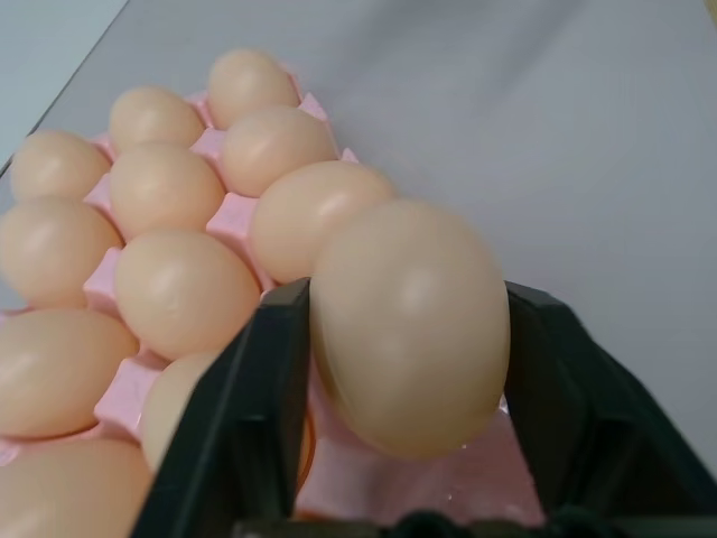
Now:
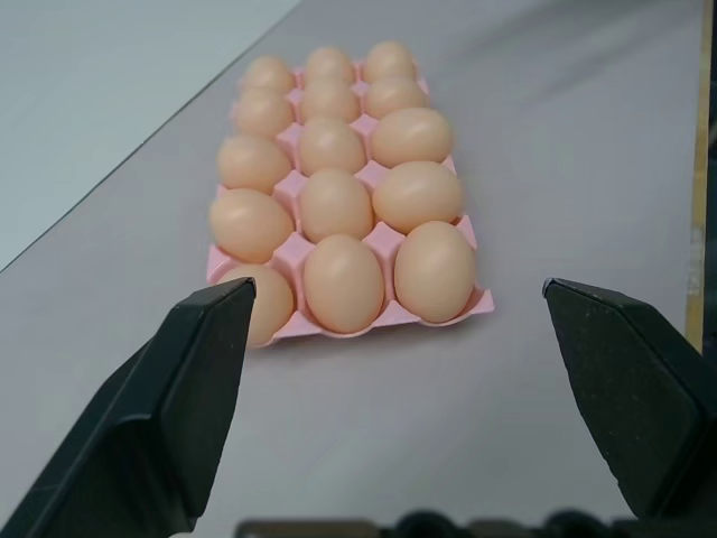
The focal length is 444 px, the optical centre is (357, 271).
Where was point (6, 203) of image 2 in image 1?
out of view
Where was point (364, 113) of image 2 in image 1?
[230, 192]
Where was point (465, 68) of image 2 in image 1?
[364, 53]
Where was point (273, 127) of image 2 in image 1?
[77, 268]
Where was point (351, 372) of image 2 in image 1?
out of view
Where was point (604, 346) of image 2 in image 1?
on the gripper
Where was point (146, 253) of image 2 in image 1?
out of view
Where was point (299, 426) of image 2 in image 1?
out of view
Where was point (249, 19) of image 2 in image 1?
[41, 66]
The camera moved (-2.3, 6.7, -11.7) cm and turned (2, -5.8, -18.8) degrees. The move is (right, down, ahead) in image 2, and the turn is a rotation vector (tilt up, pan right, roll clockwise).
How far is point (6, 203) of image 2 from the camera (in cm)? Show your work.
In image 1: out of view, so can't triangulate
Depth by eye ≈ 30.2 cm
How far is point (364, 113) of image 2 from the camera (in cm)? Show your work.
In image 1: (230, 192)
Lens distortion: small
With the camera's turn undone = (230, 192) rotated by (-2, 5.8, 18.8) degrees = (306, 181)
Shift in y = 181 − 113 = 68 px
Pixels from centre = 181 − 271 = -90 px
Depth = (focal length × move down − pixels from centre × move ahead) / shift = (444 × 6.7 − (-90) × (-11.7)) / 68 = (2974.8 − 1053) / 68 = 1921.8 / 68 = 28.3 cm
